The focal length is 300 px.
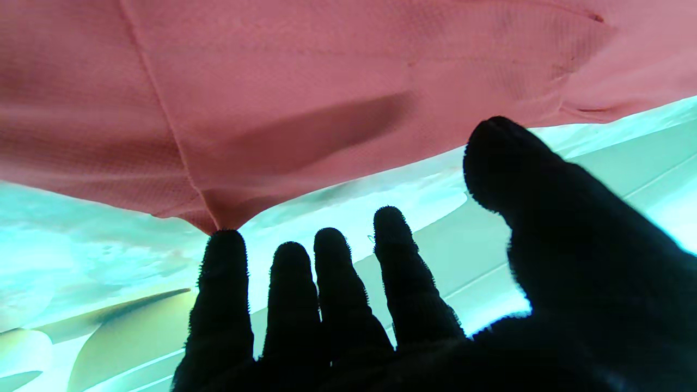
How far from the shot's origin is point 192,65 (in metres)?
0.08

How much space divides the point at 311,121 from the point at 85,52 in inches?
2.72

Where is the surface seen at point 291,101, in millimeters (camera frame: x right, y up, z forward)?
(-21, 34, 106)

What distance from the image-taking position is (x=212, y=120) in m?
0.10

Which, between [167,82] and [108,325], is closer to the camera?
[167,82]

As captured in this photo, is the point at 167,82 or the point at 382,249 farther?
the point at 382,249

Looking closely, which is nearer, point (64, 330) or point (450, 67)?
point (450, 67)

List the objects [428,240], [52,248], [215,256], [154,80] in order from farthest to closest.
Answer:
[428,240]
[52,248]
[215,256]
[154,80]

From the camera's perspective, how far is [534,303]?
0.06 meters

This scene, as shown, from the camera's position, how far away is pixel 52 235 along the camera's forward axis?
0.14 m

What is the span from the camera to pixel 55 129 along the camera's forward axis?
86mm

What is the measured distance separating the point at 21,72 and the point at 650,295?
0.14 m

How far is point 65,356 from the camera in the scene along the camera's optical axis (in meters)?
0.24

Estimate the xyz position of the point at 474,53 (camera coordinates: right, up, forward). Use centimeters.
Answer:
(4.8, 5.5, 11.5)

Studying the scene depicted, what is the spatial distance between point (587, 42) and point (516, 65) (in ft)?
0.11

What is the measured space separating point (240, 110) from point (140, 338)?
9.74 inches

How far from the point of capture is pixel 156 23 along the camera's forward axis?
0.07 metres

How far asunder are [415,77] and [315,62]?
0.04 meters

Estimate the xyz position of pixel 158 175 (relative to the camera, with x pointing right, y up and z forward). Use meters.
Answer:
(-0.076, 0.008, 0.118)

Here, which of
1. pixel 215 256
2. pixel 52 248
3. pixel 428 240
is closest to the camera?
pixel 215 256

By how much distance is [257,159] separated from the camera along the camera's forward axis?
129mm

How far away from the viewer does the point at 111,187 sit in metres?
0.12

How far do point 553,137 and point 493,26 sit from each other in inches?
6.89
